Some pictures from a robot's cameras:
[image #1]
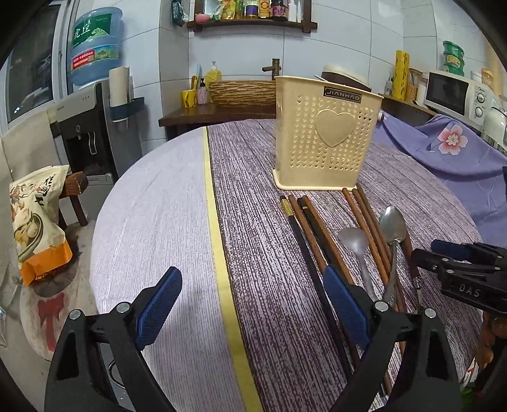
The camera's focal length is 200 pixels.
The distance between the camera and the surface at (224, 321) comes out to 13.2 cm.
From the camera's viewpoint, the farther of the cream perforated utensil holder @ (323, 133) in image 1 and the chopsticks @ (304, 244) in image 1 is the cream perforated utensil holder.
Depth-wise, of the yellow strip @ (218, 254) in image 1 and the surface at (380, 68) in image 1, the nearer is the yellow strip @ (218, 254) in image 1.
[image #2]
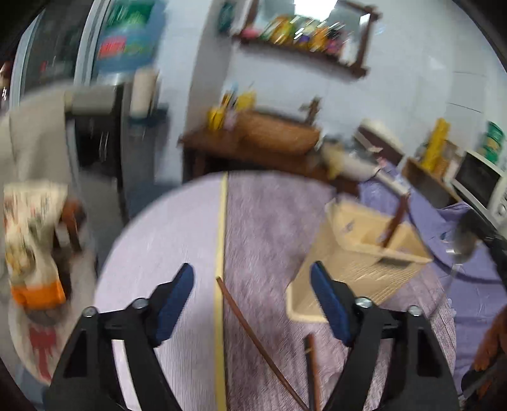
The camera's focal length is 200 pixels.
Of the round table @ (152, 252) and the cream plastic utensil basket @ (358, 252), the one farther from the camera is the round table.
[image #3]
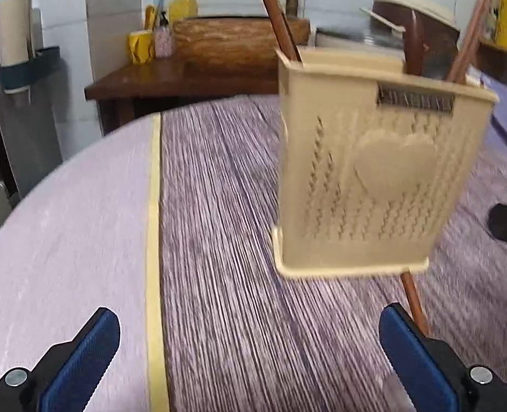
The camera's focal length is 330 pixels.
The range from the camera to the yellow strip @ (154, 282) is 23.6 cm.
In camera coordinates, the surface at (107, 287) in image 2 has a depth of 20.3 cm.
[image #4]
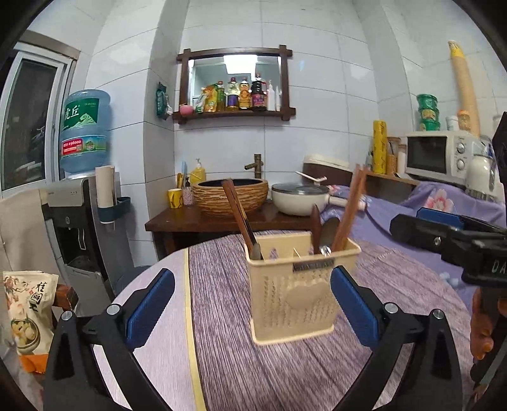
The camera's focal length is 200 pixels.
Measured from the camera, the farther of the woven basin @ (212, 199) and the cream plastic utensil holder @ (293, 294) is the woven basin.
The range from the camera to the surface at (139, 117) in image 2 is 55.4 cm.
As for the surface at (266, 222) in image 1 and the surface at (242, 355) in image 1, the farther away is the surface at (266, 222) in image 1.
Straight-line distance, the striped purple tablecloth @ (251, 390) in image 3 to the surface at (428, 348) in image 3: 12.6 cm.
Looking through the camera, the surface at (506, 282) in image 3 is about 23.2 cm away.
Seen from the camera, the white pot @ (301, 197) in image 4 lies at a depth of 81.0 cm.
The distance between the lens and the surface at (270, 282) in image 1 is 16.0 cm.
